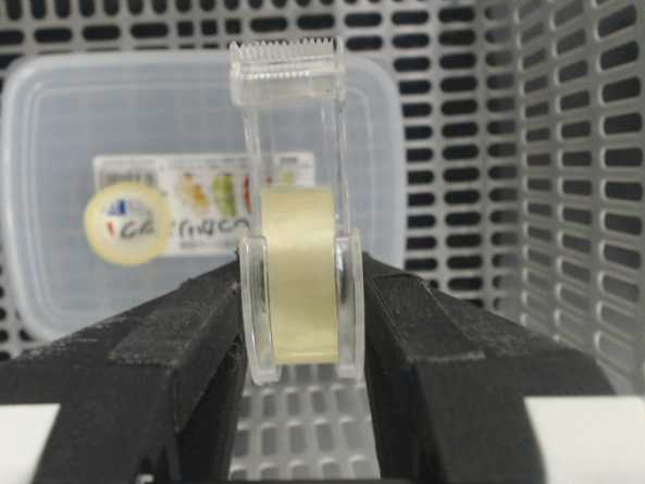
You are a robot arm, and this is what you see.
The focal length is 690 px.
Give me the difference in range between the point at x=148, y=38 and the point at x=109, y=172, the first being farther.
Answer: The depth of the point at x=148, y=38 minus the depth of the point at x=109, y=172 comes out to 3.0 inches.
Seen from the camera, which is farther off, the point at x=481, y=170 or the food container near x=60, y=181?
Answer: Of the point at x=481, y=170 and the food container near x=60, y=181, the one farther from the camera is the point at x=481, y=170.
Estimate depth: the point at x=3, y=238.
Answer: The distance from the camera to the point at x=3, y=238 is 13.9 inches.
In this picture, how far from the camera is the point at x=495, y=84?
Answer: Seen from the camera, the point at x=495, y=84 lies at a depth of 17.4 inches.
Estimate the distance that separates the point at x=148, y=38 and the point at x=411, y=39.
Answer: From the point at x=148, y=38 to the point at x=411, y=39 it is 6.5 inches.
